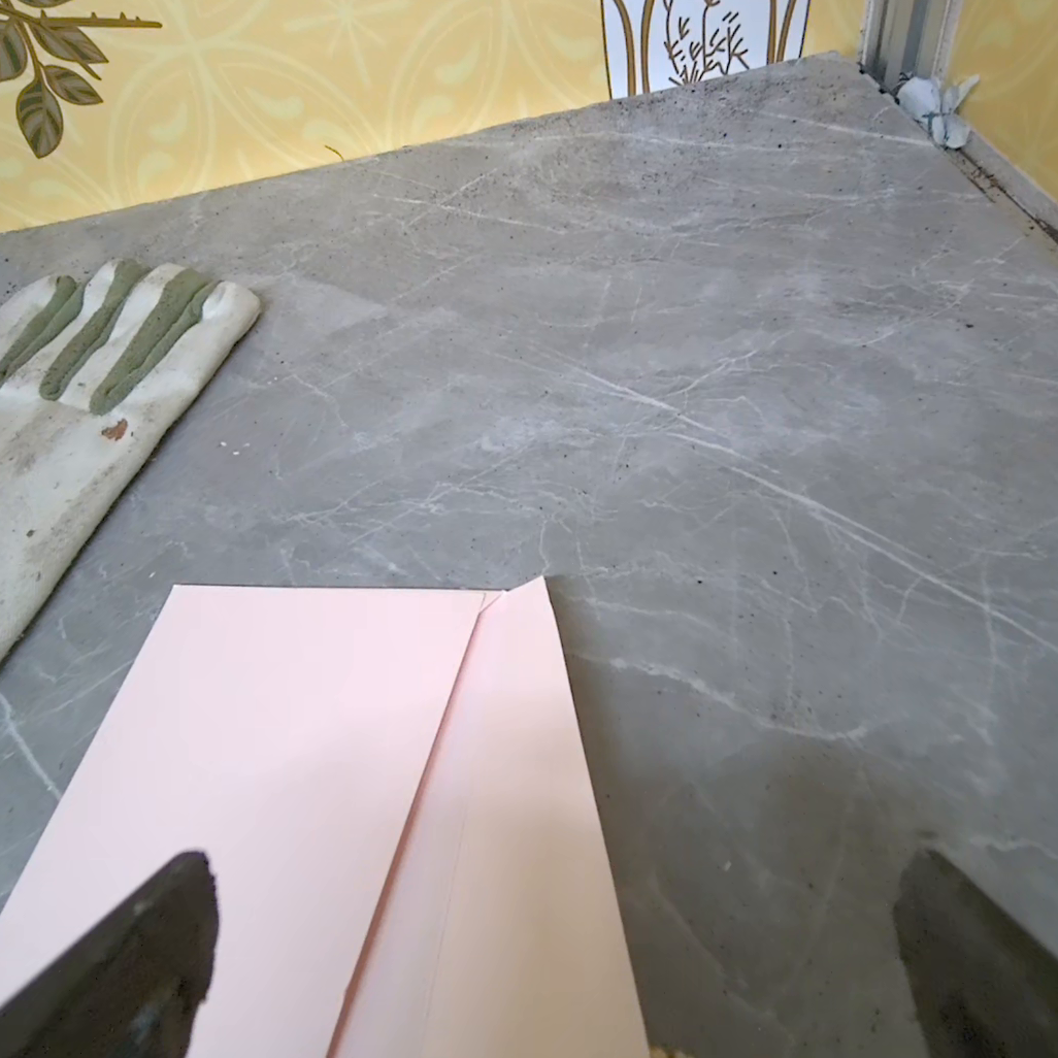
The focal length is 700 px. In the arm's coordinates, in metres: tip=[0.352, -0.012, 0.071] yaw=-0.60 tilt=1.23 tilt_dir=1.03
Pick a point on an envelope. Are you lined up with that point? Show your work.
Envelope: pixel (336, 735)
Spot straight below the gripper: (594, 997)
Error right in the image ≈ -0.067 m
Error up in the image ≈ 0.056 m
Image right, in the arm's axes = (cos(yaw), sin(yaw)) = (cos(-0.60), sin(-0.60)) = (0.825, -0.565)
Image up, in the arm's axes = (-sin(yaw), cos(yaw)) = (0.565, 0.825)
Move = error right * image right + error up * image up = -0.067 * (0.825, -0.565) + 0.056 * (0.565, 0.825) = (-0.024, 0.084) m
New position = tip + move = (0.352, -0.012) + (-0.024, 0.084) = (0.328, 0.072) m
Length of the move = sqrt((-0.024)^2 + 0.084^2) = 0.087 m
Lined up (within 0.02 m)? 0.087 >= 0.02, so no
